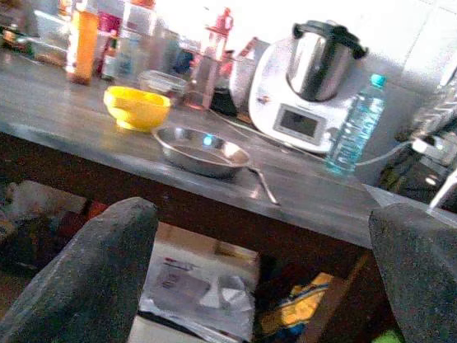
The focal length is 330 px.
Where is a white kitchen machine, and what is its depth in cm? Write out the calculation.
Location: (308, 78)
Endpoints: (276, 137), (339, 25)
Size in pixels = sqrt((339 - 276)^2 + (137 - 25)^2) = 129 px
Real size: about 30.6 cm
Depth = focal length * real size / size in pixels = 330 * 30.6 / 129 = 78.3 cm
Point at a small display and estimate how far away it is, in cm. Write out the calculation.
Location: (293, 121)
Endpoints: (282, 117), (315, 129)
Size in pixels = sqrt((315 - 282)^2 + (129 - 117)^2) = 35 px
Real size: about 9.0 cm
Depth = focal length * real size / size in pixels = 330 * 9.0 / 35 = 84.9 cm
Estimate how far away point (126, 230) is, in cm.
7.8
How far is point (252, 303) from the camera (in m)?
0.959
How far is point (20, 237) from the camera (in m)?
1.085
